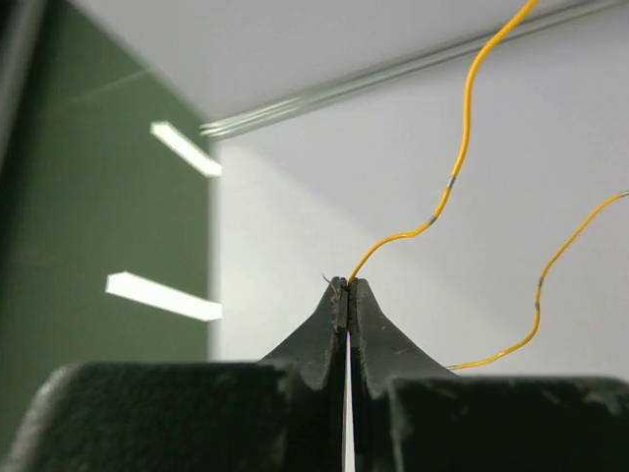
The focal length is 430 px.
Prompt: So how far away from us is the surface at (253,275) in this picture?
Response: About 84.5 centimetres

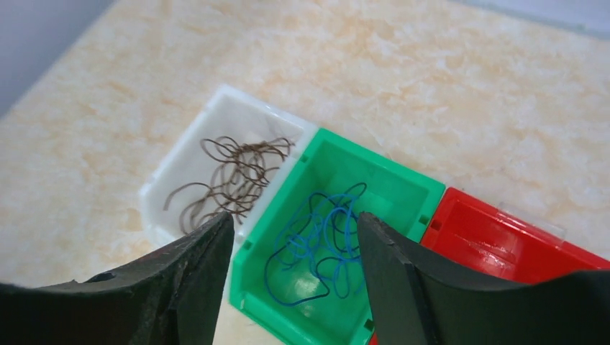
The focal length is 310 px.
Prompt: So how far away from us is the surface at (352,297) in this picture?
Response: About 30.0 centimetres

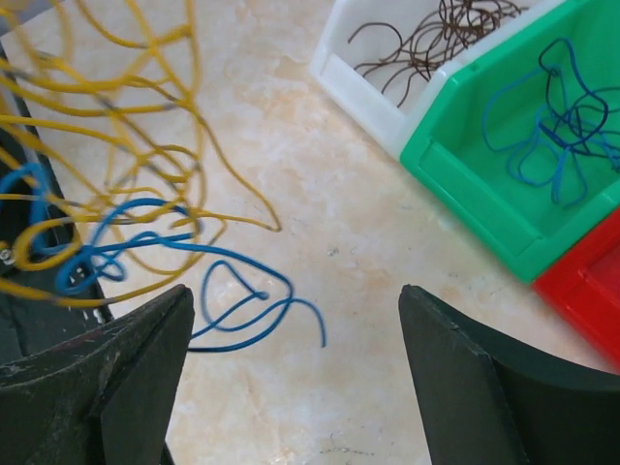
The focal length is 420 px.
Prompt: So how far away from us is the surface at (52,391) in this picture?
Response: About 6.5 centimetres

